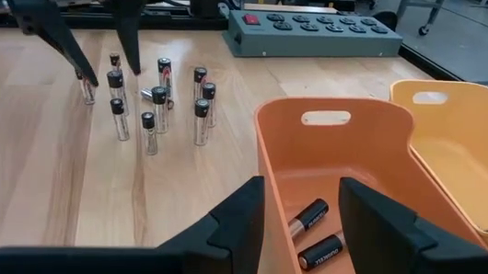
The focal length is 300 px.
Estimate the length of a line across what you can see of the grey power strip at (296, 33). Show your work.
Real size ≈ 32.6 cm
Opposite edges: (224, 33), (395, 33)
Apparent size = 395 - 224 = 171 px
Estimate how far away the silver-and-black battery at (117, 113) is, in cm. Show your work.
Real size ≈ 4.2 cm
Opposite edges: (115, 98), (123, 139)
Apparent size = sqrt((123 - 115)^2 + (139 - 98)^2) = 42 px
Distance = focal length * real size / apparent size = 300 * 4.2 / 42 = 30.0 cm
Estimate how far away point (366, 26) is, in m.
0.584
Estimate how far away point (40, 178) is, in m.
0.243
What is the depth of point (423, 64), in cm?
55.0
